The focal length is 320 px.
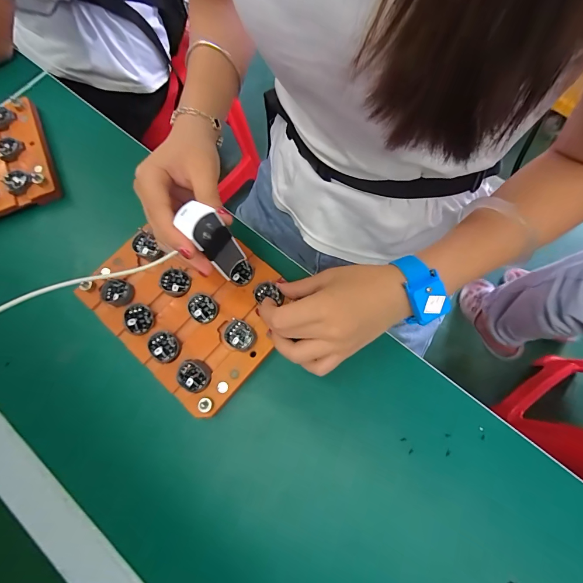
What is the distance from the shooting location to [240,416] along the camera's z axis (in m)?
0.33

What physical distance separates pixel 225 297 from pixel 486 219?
24.5cm

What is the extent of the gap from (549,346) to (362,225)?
1.00 meters

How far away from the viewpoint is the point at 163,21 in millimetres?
633

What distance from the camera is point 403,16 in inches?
5.85

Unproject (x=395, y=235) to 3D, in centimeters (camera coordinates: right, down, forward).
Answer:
(11.2, -6.0, 35.1)

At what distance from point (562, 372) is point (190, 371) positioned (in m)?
0.96

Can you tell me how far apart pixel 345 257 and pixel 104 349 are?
0.28m

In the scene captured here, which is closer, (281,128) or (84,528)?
(84,528)

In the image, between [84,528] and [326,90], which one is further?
[84,528]

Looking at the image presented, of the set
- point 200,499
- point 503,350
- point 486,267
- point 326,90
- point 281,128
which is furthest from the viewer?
point 503,350

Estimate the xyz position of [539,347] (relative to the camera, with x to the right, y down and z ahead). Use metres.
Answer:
(0.775, 0.174, 1.016)

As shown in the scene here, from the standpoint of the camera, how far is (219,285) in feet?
1.08

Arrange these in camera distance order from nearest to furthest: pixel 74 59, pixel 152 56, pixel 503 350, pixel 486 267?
pixel 486 267
pixel 74 59
pixel 152 56
pixel 503 350

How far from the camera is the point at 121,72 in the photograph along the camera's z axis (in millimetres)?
579

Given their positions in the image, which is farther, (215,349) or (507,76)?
(215,349)

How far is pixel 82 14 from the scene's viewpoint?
0.53 meters

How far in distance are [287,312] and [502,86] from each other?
7.11 inches

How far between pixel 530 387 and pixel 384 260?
0.72 meters

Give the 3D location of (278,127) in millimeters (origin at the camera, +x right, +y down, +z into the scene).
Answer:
(-16, -215, 424)

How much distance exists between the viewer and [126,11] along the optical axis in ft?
1.83

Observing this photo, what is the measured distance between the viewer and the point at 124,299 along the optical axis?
1.043ft

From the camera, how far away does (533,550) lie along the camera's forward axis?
10.53 inches
